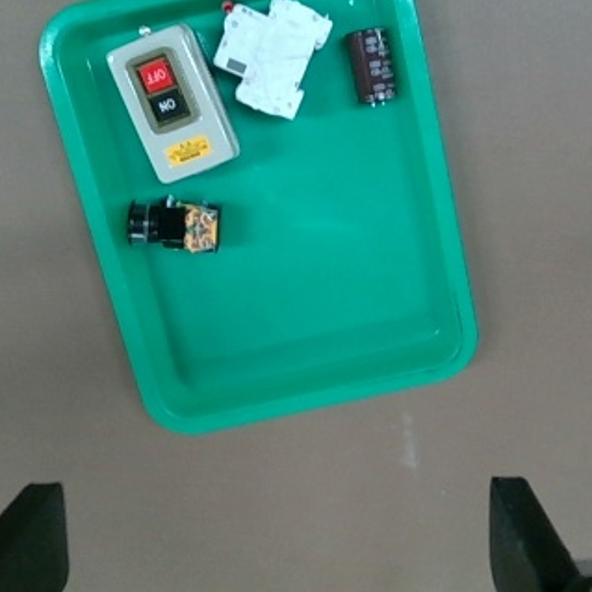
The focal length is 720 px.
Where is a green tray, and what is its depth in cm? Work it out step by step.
Position in the image: (331, 297)
Edge pixels: (90, 228), (442, 149)
Size in pixels = √((442 - 90)² + (228 - 149)²) = 361 px
True size ≈ 26.0 cm
Depth = focal length · true size / size in pixels = 720 · 26.0 / 361 = 51.9 cm
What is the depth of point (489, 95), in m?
0.536
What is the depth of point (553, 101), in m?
0.539
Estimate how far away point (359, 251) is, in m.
0.560
